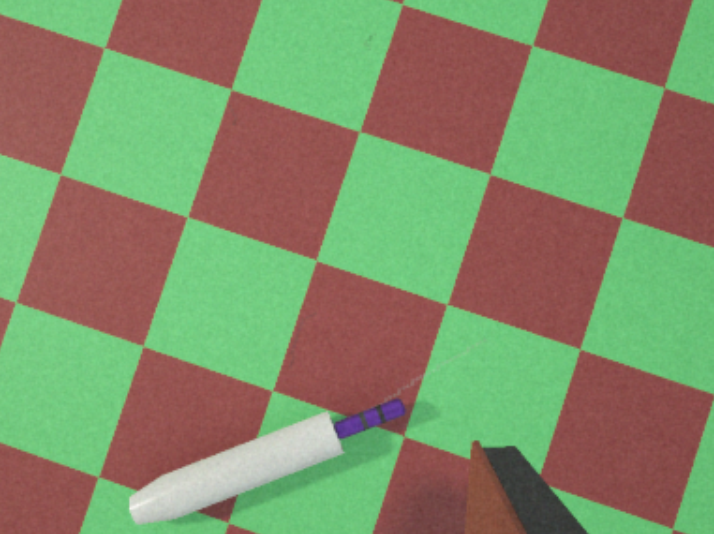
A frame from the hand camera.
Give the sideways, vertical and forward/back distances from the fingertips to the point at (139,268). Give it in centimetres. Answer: left 1.7 cm, up 1.1 cm, forward 5.8 cm
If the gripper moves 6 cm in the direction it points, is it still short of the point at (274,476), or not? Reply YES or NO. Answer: NO
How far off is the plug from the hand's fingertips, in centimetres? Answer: about 4.4 cm
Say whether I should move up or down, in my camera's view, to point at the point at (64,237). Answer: up
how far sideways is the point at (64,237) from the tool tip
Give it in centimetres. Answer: left 3.3 cm
